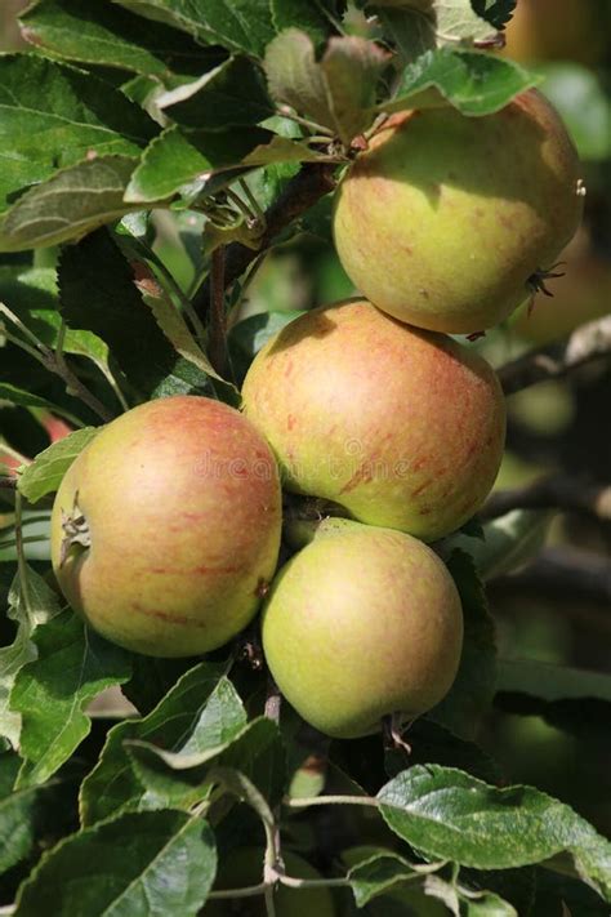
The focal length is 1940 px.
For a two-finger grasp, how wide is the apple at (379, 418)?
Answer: 70 mm
